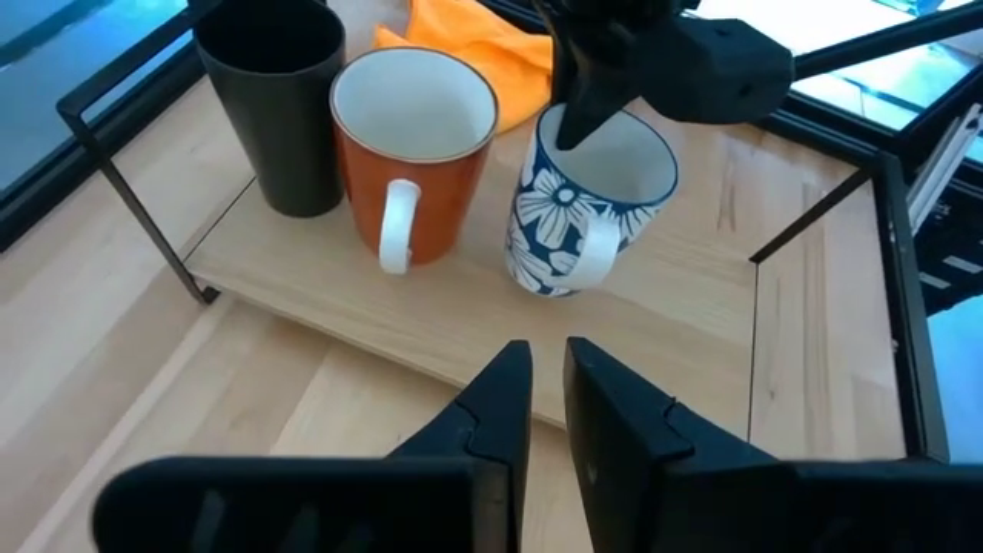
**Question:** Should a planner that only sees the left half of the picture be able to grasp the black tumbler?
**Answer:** Yes

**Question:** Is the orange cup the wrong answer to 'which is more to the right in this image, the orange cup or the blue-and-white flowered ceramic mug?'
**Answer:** Yes

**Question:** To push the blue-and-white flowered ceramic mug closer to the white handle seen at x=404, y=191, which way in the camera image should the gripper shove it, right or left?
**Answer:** Left

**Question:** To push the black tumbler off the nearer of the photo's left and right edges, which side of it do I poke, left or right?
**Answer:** Right

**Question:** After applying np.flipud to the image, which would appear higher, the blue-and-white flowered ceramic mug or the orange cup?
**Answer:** The blue-and-white flowered ceramic mug

